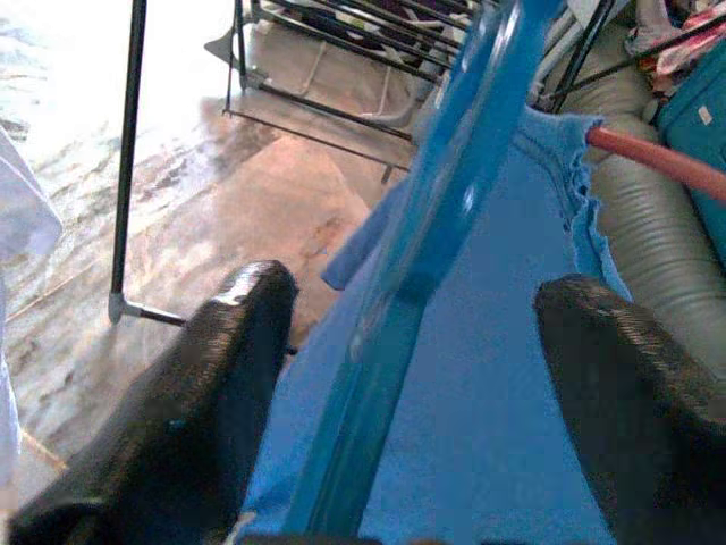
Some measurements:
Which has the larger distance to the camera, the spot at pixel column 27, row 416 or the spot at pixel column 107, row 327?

The spot at pixel column 107, row 327, I'd say.

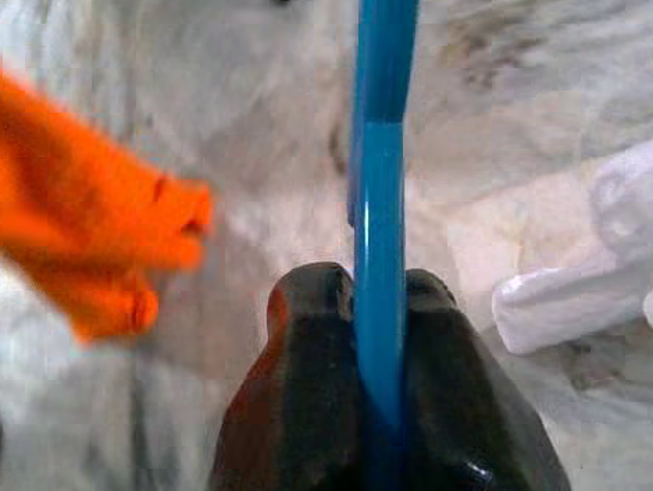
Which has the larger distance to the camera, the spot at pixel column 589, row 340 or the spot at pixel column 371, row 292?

The spot at pixel column 589, row 340, I'd say.

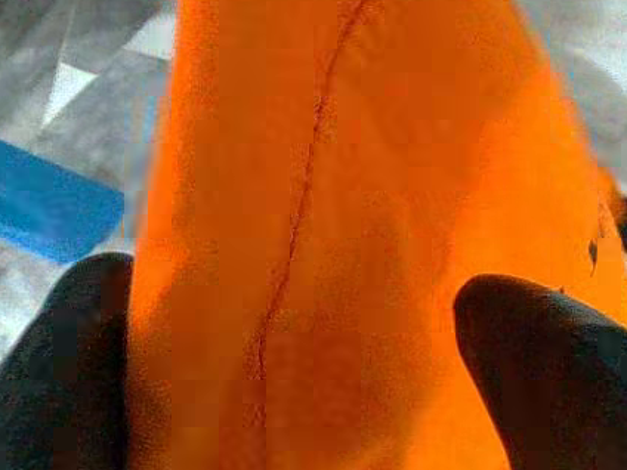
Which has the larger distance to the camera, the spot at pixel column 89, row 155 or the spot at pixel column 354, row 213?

The spot at pixel column 89, row 155, I'd say.

